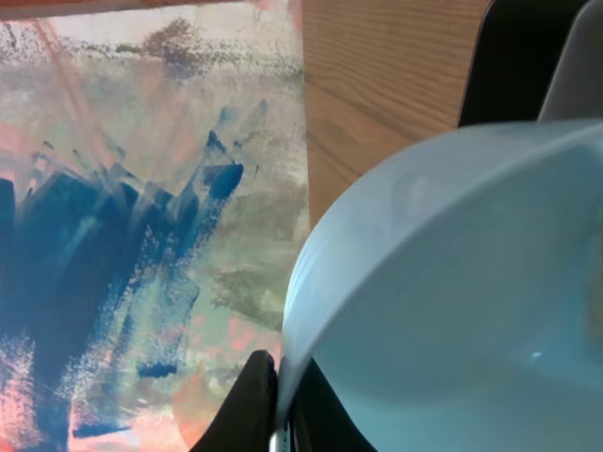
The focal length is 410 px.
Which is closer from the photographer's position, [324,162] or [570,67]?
[570,67]

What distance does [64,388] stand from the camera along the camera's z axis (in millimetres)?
600

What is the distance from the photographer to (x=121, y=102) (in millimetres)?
442

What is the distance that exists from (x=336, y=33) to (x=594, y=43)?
0.840 feet

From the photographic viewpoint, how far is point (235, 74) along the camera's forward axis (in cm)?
47.2

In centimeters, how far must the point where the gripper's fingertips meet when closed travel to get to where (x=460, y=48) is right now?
22.9

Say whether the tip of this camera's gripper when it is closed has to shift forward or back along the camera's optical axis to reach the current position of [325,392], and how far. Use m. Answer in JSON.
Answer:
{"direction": "back", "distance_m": 0.024}

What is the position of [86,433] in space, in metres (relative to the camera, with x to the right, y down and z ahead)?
(-0.361, 0.349, 0.660)

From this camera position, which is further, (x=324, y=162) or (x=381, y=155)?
(x=324, y=162)

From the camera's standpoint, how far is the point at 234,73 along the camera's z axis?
18.52 inches

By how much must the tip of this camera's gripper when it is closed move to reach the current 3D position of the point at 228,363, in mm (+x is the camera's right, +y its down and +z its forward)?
(-122, 204, 603)

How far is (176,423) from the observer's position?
727 millimetres

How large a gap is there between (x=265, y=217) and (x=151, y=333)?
0.819 feet

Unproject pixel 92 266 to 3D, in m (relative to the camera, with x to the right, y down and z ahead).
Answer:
(-0.275, 0.054, 0.521)

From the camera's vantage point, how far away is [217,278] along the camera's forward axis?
23.70 inches

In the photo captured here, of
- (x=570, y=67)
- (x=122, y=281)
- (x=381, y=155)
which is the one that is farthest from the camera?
(x=122, y=281)

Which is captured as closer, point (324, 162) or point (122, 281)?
point (324, 162)

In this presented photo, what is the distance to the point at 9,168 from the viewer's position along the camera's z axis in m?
0.432

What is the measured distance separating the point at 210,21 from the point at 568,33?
36.0 cm

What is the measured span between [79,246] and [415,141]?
0.422 metres

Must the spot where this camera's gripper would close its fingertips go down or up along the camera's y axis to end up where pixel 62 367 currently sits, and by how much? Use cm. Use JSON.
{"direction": "down", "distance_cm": 17.4}

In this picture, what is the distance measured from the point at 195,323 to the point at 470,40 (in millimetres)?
537

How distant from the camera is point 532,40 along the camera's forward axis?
0.182m

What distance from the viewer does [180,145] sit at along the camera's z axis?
0.488 meters

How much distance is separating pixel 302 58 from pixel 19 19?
294mm

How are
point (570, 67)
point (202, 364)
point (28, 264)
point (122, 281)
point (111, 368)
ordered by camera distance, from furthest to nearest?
point (202, 364) → point (111, 368) → point (122, 281) → point (28, 264) → point (570, 67)

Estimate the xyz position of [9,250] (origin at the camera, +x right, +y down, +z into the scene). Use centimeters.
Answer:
(-35.4, 3.0, 47.2)
